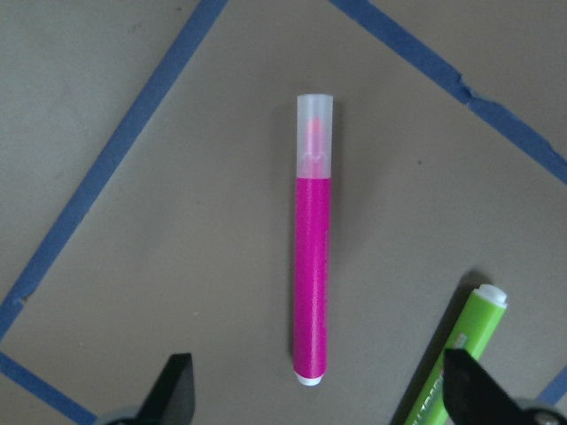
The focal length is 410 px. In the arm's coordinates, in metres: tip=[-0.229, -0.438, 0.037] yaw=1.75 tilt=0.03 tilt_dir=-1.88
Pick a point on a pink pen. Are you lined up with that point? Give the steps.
Pink pen: at (310, 275)
Going straight down, the gripper lands at: (312, 331)
Error right in the image ≈ 0.000 m
Error up in the image ≈ 0.026 m
Image right, in the arm's axes = (cos(yaw), sin(yaw)) = (cos(1.75), sin(1.75)) = (-0.178, 0.984)
Image up, in the arm's axes = (-sin(yaw), cos(yaw)) = (-0.984, -0.178)
Move = error right · image right + error up · image up = 0.000 · (-0.178, 0.984) + 0.026 · (-0.984, -0.178) = (-0.026, -0.005) m
New position = tip + move = (-0.229, -0.438) + (-0.026, -0.005) = (-0.255, -0.443) m
Length of the move = √((-0.026)² + (-0.005)²) = 0.026 m
Lined up (within 0.02 m)? 0.026 ≥ 0.02, so no
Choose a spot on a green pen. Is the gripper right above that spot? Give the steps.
Green pen: at (477, 324)
Going straight down, the gripper lands at: (312, 331)
Error right in the image ≈ 0.074 m
Error up in the image ≈ 0.003 m
Image right, in the arm's axes = (cos(yaw), sin(yaw)) = (cos(1.75), sin(1.75)) = (-0.178, 0.984)
Image up, in the arm's axes = (-sin(yaw), cos(yaw)) = (-0.984, -0.178)
Move = error right · image right + error up · image up = 0.074 · (-0.178, 0.984) + 0.003 · (-0.984, -0.178) = (-0.016, 0.072) m
New position = tip + move = (-0.229, -0.438) + (-0.016, 0.072) = (-0.245, -0.366) m
Length of the move = √((-0.016)² + 0.072²) = 0.074 m
Lined up (within 0.02 m)? 0.074 ≥ 0.02, so no
